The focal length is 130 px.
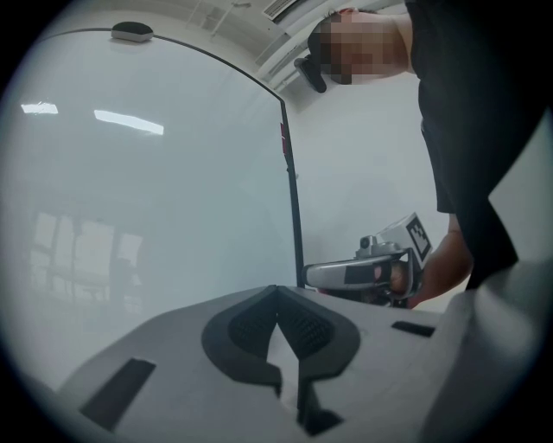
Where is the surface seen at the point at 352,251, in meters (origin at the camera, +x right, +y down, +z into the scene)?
(0.408, 0.155, 0.637)

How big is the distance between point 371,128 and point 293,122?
26.34 inches

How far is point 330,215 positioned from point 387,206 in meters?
0.32

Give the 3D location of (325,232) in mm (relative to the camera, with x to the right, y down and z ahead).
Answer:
(301, 60, 770)

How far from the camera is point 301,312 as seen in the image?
0.07 meters

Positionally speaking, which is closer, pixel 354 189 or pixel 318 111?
pixel 354 189

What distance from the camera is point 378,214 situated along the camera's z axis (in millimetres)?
570

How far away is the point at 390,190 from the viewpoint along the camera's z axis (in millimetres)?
533

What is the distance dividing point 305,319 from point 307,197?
2.729 feet

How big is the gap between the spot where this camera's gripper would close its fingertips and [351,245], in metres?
0.67

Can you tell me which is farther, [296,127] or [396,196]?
[296,127]

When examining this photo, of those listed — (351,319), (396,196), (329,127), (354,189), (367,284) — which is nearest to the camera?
(351,319)

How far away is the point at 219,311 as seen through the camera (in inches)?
2.42

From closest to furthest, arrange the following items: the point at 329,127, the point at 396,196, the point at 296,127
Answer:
the point at 396,196 → the point at 329,127 → the point at 296,127

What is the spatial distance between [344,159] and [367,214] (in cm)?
38.6

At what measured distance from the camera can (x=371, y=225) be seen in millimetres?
586

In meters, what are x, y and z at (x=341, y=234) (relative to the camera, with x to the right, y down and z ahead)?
(0.372, 0.065, 0.696)

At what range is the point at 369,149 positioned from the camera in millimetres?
625

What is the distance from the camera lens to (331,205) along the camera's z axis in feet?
2.52

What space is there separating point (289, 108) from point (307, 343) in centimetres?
155.0

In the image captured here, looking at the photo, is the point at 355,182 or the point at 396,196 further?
the point at 355,182

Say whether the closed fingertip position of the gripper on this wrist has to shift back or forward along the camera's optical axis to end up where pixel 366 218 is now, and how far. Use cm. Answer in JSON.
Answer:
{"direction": "forward", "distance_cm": 49.9}

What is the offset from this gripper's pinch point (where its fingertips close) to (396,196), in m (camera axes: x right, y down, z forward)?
(0.588, -0.182, 0.399)

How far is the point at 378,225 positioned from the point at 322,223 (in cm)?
31.9

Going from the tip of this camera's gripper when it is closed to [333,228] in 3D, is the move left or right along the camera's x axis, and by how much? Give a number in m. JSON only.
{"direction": "right", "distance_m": 0.329}

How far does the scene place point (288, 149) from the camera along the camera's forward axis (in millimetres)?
288

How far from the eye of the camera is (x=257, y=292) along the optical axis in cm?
9.4
